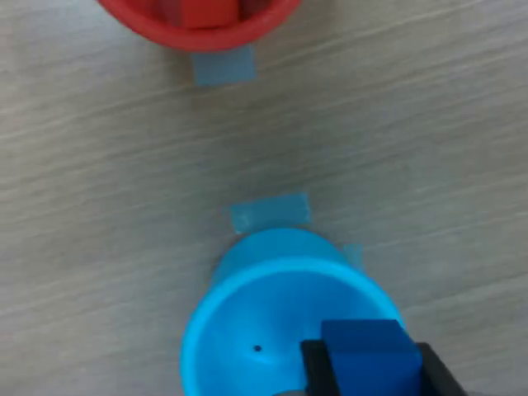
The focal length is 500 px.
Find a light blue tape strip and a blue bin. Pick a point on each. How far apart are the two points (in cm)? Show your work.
Light blue tape strip: at (283, 210), depth ≈ 28.1 cm
Blue bin: at (283, 280), depth ≈ 28.6 cm
Gap in the image plane ≈ 4.0 cm
Depth gap = 28.6 - 28.1 = 0.5 cm
Total distance = √(gap in the image plane² + depth gap²) = √(4.0² + 0.5²) = 4.0 cm
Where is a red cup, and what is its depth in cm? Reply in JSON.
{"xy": [270, 14], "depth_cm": 18.6}
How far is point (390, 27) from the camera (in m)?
0.260
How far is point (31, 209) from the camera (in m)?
0.276
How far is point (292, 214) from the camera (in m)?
0.282
